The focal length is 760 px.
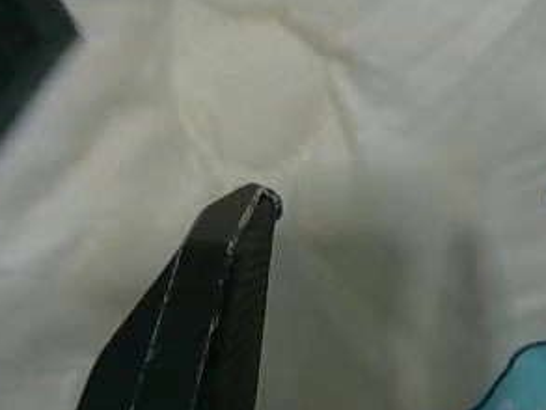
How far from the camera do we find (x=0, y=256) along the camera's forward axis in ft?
0.561

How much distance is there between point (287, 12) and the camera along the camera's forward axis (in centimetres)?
18.0

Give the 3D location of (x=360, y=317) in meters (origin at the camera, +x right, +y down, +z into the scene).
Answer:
(0.022, 0.027, 0.185)

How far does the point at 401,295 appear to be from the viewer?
182 mm

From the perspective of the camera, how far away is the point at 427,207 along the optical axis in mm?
177

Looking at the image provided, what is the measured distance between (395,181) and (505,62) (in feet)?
0.127

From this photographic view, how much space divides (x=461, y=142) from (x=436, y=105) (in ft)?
0.035

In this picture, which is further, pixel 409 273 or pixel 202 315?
pixel 409 273

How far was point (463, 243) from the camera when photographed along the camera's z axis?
0.177 m

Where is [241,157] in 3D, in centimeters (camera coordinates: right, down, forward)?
(-0.7, -1.1, 18.1)

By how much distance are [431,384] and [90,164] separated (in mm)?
96

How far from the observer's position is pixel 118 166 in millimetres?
177

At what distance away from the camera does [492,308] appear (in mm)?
180

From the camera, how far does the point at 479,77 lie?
0.174 meters

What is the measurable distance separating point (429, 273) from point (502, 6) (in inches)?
2.63

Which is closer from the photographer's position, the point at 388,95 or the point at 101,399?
the point at 101,399

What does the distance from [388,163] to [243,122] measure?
0.036 meters

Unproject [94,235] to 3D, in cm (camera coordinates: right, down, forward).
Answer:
(-3.8, 0.6, 17.4)

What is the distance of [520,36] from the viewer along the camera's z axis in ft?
0.572
